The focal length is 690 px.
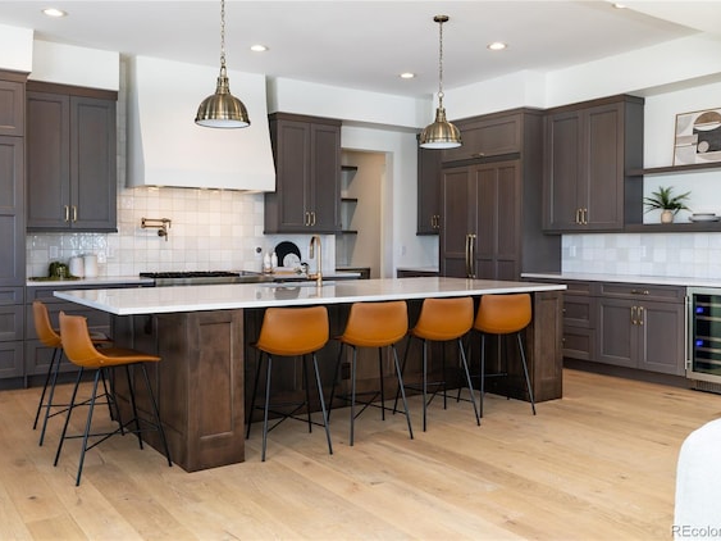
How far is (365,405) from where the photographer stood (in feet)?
15.7

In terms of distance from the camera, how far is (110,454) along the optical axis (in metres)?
3.79

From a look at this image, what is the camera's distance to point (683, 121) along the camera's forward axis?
626 centimetres

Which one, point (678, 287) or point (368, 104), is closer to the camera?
point (678, 287)

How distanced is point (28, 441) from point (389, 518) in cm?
236

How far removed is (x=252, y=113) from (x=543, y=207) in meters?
3.09

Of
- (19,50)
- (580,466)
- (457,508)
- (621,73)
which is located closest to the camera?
(457,508)

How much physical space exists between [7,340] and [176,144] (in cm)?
221

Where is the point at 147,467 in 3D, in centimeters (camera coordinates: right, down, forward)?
(-111, 103, 359)

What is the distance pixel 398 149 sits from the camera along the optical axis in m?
8.50

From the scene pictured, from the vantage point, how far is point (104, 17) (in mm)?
5141

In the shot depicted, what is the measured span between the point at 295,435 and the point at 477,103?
4561 mm

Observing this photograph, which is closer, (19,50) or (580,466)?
(580,466)

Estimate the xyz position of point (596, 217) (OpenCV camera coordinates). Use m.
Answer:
(2.23, -0.50, 6.63)

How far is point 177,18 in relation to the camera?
17.0 feet

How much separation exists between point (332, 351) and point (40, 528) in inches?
91.6

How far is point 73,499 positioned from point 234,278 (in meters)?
3.41

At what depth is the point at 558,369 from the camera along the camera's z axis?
5.32 metres

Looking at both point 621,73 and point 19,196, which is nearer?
point 19,196

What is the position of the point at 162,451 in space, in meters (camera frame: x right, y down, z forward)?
(-1.11, 1.01, 3.83)

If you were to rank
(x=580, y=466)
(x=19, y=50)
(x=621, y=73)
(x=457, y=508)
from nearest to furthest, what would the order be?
(x=457, y=508) < (x=580, y=466) < (x=19, y=50) < (x=621, y=73)

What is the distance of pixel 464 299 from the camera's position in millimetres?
4530

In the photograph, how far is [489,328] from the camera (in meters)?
4.78
